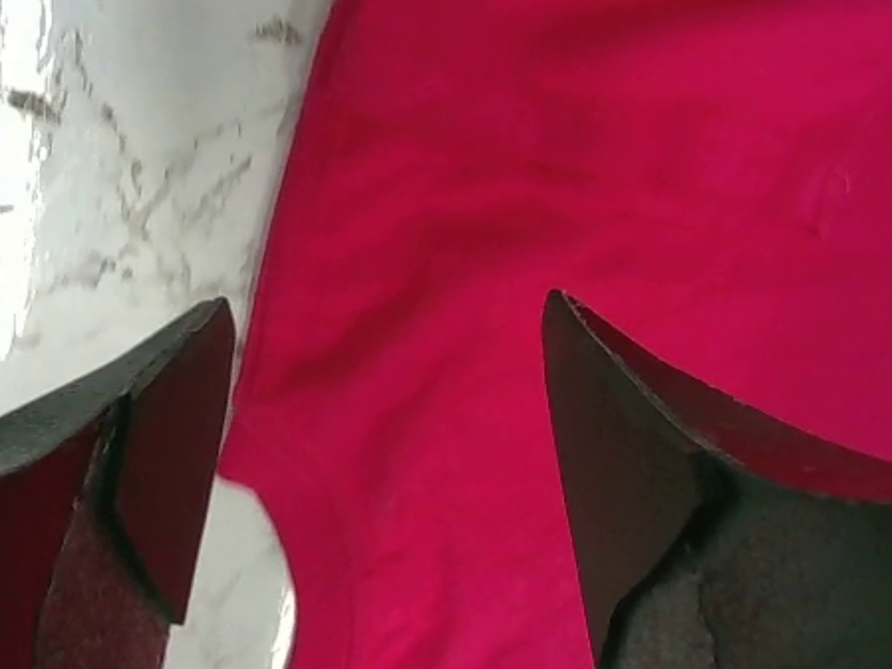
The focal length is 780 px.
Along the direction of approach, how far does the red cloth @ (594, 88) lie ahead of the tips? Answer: 9.1 cm
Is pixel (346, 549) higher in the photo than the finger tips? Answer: No
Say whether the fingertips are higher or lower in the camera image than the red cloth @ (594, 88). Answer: Lower
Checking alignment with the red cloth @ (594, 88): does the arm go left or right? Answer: Right
